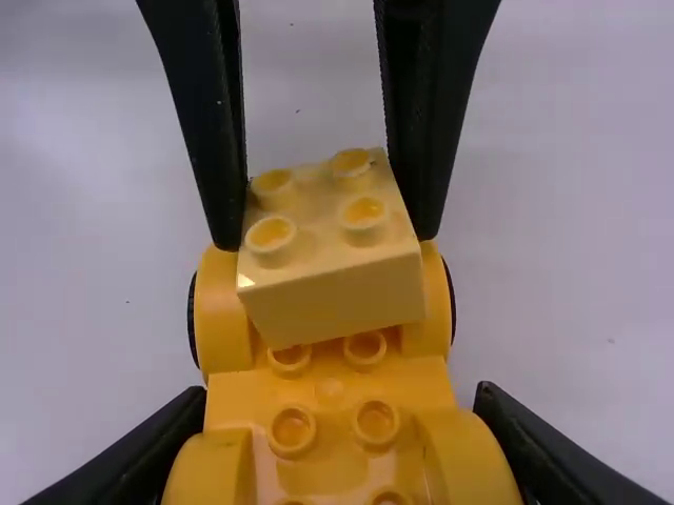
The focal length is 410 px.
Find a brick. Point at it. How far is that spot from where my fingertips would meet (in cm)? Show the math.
Where the fingertips would meet: pixel (341, 408), depth ≈ 9.5 cm
Brick: pixel (329, 254), depth ≈ 7.5 cm
Forward = object depth − fingertip depth = 7.5 − 9.5 = -2.0 cm
Right of the fingertips ≈ -0.2 cm
Down from the fingertips ≈ -3.5 cm
Total distance = √(forward² + right² + down²) = √((-2.0)² + (-0.2)² + (-3.5)²) = 4.0 cm
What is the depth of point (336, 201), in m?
0.082
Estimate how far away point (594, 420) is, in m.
0.101
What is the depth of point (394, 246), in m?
0.073
